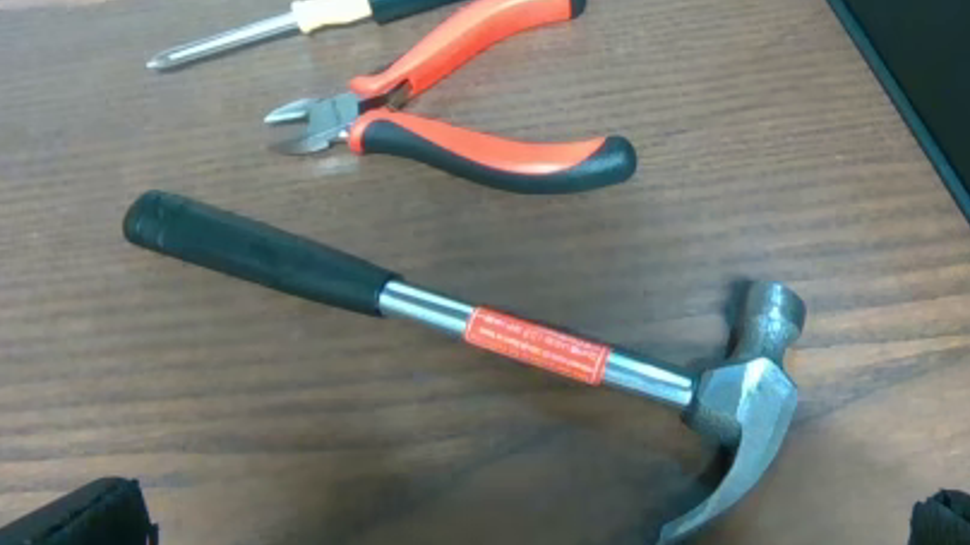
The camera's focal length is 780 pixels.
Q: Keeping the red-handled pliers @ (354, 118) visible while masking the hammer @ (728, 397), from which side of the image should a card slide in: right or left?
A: right
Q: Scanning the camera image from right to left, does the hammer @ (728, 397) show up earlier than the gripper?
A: yes
